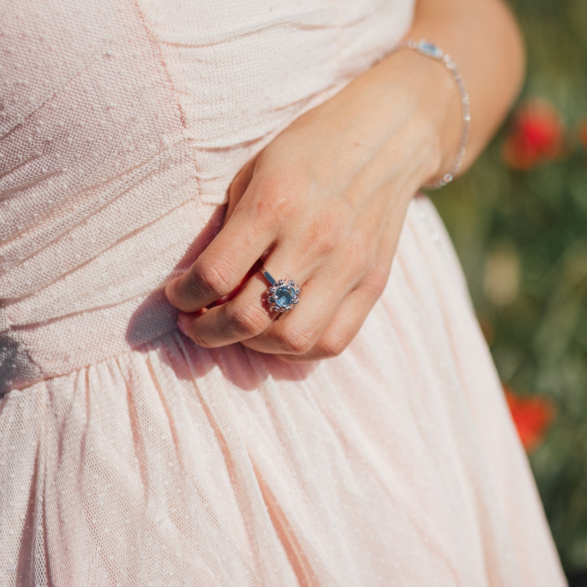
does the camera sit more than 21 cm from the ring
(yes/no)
yes
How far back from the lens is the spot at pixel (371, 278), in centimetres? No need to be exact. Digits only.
35
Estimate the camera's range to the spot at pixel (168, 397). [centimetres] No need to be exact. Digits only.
33
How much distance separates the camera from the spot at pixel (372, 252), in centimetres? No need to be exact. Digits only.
34
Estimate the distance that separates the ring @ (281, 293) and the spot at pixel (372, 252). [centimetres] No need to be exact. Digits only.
5
